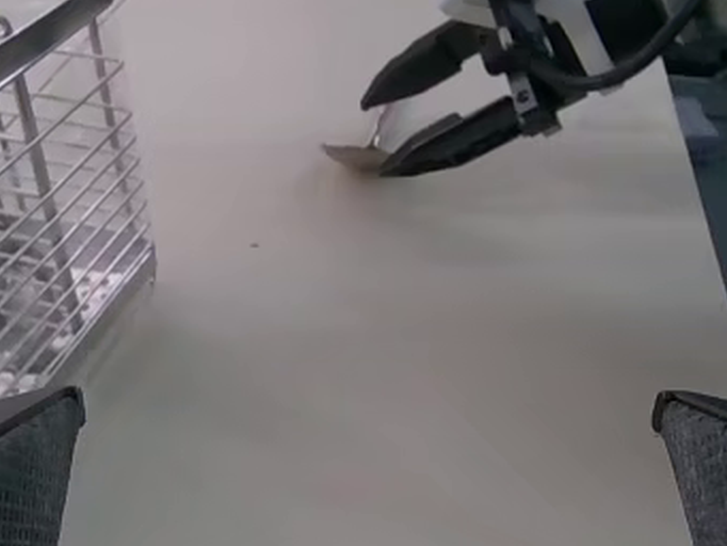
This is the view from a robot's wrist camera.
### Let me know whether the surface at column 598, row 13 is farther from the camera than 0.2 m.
yes

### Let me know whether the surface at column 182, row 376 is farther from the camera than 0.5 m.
no

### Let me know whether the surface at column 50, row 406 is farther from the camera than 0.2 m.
no

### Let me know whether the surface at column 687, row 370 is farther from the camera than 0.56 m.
no

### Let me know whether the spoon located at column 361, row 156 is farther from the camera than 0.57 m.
no

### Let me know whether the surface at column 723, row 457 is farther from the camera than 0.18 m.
no

